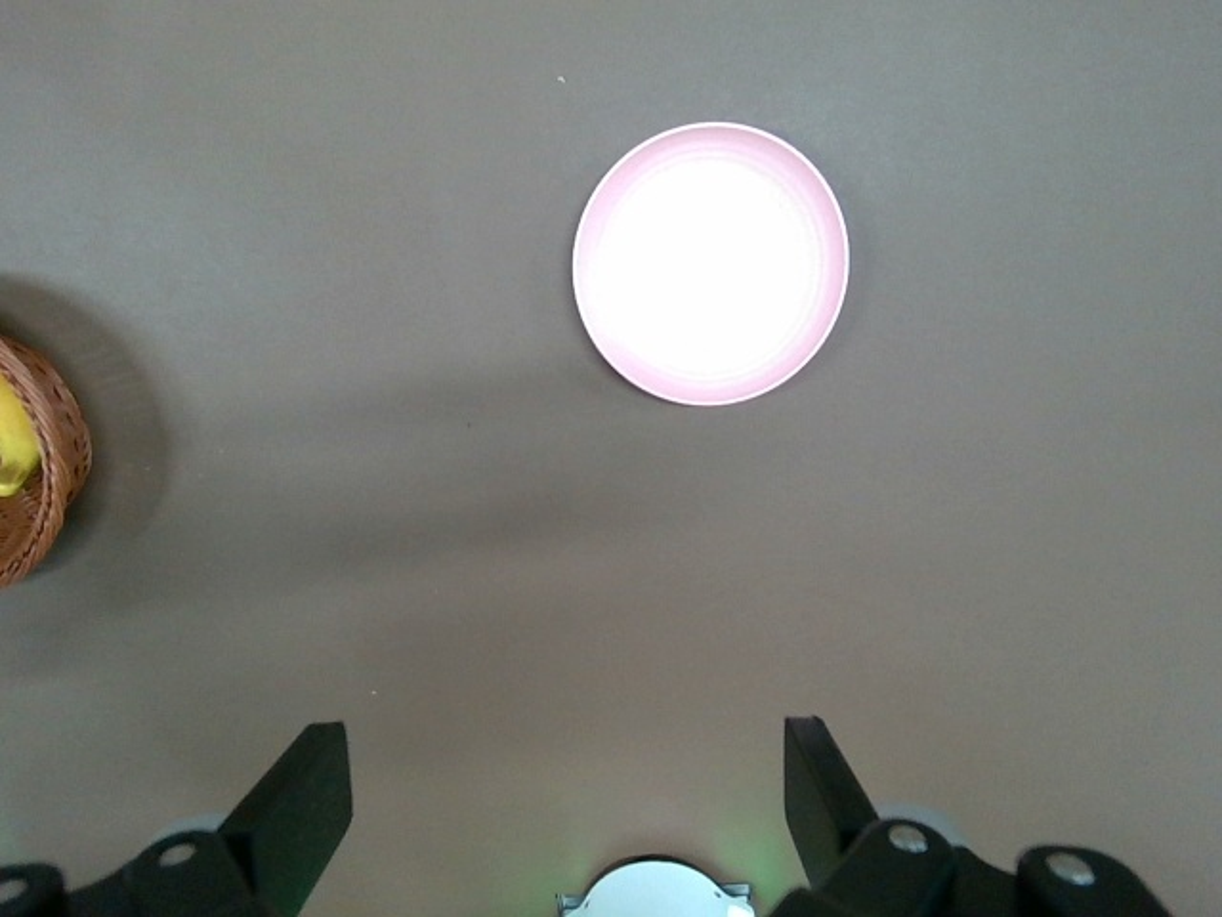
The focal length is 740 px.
Operator: Teleop here, how wide is the pink plate so I can set the jaws (cm)? Digits only.
Robot: 19.6
Operator: How far is the pink plate from me, looking through this camera (cm)? Digits only.
Robot: 53.6
Operator: What distance is the oval wicker basket from the camera at (cm)? Digits only.
Robot: 57.9
